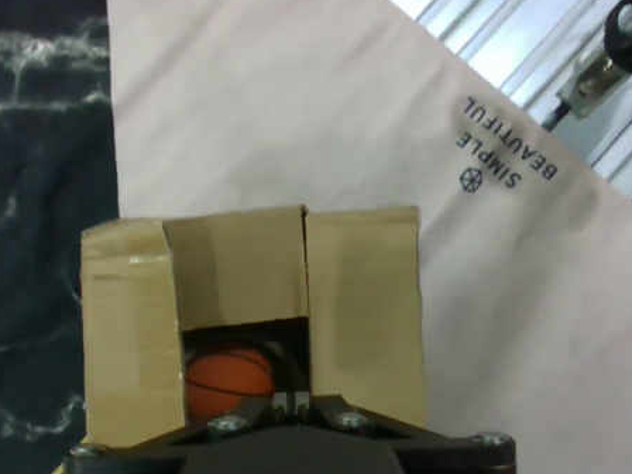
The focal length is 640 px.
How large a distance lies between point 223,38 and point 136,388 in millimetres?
272

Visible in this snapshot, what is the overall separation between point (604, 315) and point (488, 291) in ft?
0.275

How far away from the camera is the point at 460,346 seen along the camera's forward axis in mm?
460

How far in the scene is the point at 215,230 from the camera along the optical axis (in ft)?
1.054

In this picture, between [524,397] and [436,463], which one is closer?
[436,463]

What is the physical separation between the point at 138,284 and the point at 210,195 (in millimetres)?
169

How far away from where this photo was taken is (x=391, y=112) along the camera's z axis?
46.6 centimetres

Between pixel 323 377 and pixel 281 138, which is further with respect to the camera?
pixel 281 138

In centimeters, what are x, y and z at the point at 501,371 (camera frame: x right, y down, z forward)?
(13.2, 9.6, 46.0)

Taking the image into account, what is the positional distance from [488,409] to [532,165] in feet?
0.583

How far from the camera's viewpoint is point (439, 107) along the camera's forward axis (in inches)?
18.38

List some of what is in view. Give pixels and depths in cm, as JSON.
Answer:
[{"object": "orange ball", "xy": [223, 384], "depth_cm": 39.4}]

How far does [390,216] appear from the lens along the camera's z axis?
30.5 cm

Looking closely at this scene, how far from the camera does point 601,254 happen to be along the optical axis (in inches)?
18.32

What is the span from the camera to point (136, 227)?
0.981ft

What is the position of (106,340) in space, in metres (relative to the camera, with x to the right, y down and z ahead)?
(-0.101, 0.050, 0.306)

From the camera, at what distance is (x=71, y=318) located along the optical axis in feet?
1.479
